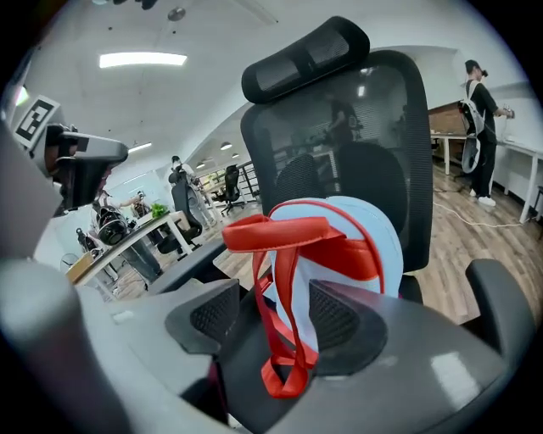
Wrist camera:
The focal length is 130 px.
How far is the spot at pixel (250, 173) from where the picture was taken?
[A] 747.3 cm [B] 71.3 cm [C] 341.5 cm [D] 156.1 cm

[C]

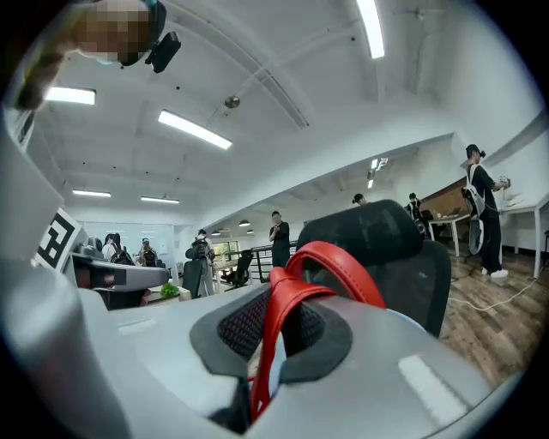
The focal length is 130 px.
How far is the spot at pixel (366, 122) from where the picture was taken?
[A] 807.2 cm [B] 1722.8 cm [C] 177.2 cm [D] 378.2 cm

[C]

